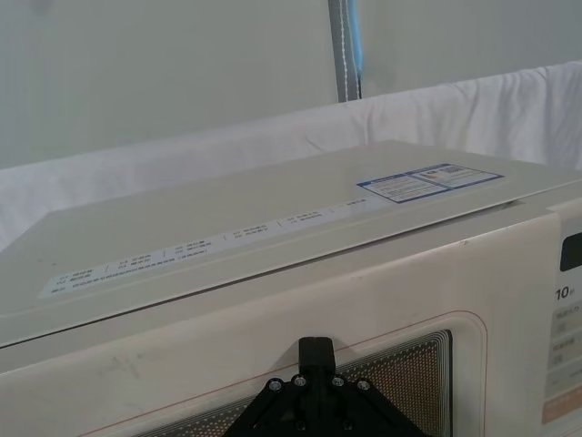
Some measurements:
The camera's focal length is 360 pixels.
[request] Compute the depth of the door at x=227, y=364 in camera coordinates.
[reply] 17.1 cm
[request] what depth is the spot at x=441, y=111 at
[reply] 57.8 cm
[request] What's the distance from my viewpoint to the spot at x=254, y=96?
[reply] 71.9 cm
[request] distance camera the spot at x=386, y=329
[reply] 18.6 cm
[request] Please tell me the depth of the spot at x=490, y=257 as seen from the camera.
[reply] 19.3 cm
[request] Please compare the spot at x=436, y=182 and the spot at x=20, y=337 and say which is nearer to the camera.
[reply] the spot at x=20, y=337
